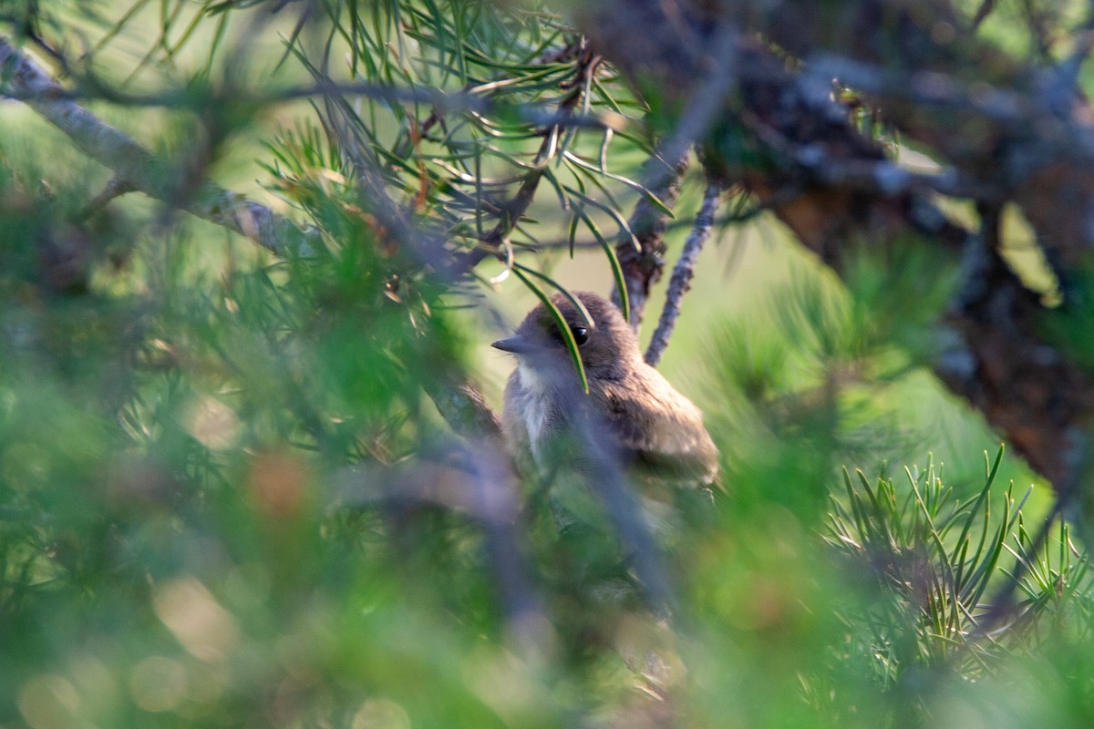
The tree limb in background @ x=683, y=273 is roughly 0.004 meters across.
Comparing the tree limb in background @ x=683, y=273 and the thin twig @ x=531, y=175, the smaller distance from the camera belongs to the thin twig.
